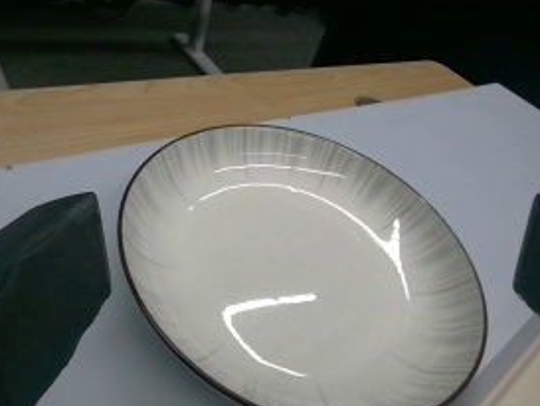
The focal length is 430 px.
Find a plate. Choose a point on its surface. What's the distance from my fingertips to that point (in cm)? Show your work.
Where the fingertips would meet: at (302, 207), depth: about 10.8 cm
Plate: at (301, 276), depth: about 23.3 cm
Forward = object depth - fingertip depth = 23.3 - 10.8 = 12.5 cm
Right of the fingertips: about 0.5 cm
Down from the fingertips: about 3.2 cm
Distance = sqrt(forward^2 + right^2 + down^2) = sqrt(12.5^2 + 0.5^2 + 3.2^2) = 12.9 cm
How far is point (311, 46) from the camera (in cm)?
221.4
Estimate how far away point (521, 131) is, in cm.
49.2
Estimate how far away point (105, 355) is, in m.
0.170
